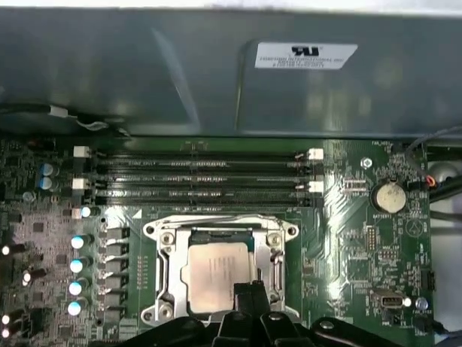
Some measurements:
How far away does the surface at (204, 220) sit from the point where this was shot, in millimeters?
194 millimeters
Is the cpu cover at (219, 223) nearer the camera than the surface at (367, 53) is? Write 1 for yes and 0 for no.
0
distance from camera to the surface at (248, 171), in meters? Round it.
0.20 meters
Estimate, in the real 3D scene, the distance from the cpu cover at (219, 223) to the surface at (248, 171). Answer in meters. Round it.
0.04 meters
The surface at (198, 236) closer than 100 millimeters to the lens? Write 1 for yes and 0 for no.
0
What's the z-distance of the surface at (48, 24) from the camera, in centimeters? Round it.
7 centimeters
